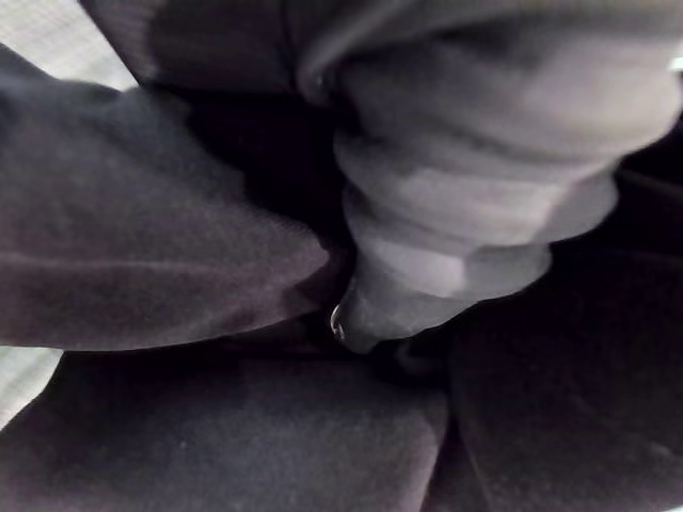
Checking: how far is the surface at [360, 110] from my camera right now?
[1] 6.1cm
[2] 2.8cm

1

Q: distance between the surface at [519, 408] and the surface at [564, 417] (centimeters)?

0.9cm.

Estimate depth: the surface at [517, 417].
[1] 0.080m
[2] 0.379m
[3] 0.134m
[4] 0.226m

1

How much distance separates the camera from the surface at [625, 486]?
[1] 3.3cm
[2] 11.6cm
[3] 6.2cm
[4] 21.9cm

3

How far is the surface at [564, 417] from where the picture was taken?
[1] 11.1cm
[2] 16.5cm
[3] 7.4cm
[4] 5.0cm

3

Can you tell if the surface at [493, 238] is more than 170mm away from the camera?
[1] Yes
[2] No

2

